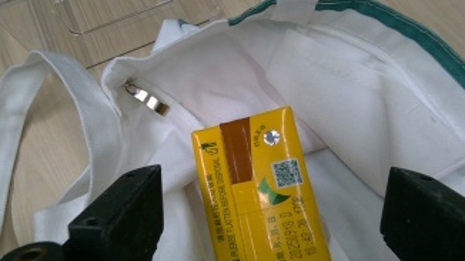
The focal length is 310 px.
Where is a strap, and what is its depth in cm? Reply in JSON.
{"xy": [300, 13], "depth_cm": 19.1}
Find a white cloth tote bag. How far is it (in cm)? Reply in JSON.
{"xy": [331, 56], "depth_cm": 20.2}
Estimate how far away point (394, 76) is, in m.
0.19
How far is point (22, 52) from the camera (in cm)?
26.1
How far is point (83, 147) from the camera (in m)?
0.23
